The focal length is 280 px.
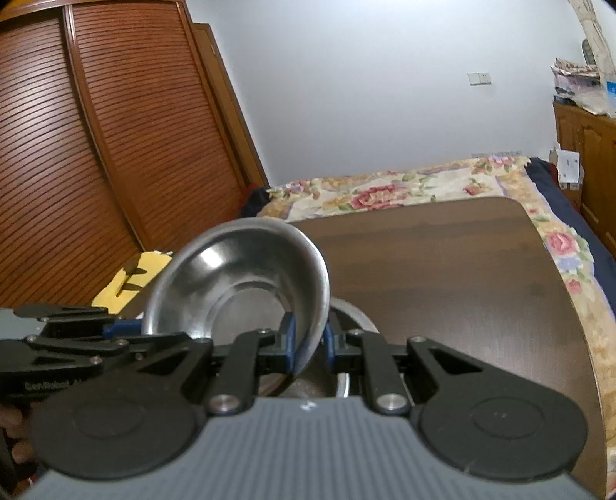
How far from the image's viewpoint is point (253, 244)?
0.182 meters

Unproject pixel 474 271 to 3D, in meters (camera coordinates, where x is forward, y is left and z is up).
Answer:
(0.266, -0.173, -0.020)

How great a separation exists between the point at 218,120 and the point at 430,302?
143.5cm

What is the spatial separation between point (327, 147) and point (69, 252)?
1979mm

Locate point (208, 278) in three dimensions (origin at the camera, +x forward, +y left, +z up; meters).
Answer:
(0.190, 0.071, -0.018)

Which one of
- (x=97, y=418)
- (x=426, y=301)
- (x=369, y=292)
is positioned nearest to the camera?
(x=97, y=418)

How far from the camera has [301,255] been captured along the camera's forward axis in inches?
6.18

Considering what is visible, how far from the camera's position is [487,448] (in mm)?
35

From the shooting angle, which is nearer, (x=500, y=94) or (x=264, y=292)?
(x=264, y=292)

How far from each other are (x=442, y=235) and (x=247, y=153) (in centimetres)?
224.1

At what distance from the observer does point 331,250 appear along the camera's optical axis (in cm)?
40.1

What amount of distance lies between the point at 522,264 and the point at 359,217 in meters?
0.276

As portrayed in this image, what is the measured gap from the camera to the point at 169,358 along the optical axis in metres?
0.081

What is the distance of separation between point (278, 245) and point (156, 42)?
4.668 feet

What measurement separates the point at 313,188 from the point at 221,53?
1734 millimetres

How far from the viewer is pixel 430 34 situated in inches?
55.62

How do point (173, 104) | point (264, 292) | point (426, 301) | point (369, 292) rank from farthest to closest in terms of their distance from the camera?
1. point (173, 104)
2. point (369, 292)
3. point (426, 301)
4. point (264, 292)

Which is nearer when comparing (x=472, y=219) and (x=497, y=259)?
(x=497, y=259)

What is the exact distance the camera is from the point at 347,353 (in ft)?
0.312

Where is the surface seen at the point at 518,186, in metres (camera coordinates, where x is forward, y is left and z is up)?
(0.899, -0.838, 0.266)

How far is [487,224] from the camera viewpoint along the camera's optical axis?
32.3 centimetres

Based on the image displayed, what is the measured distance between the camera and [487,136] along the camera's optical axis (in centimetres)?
166.0

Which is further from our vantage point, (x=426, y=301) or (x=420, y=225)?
(x=420, y=225)
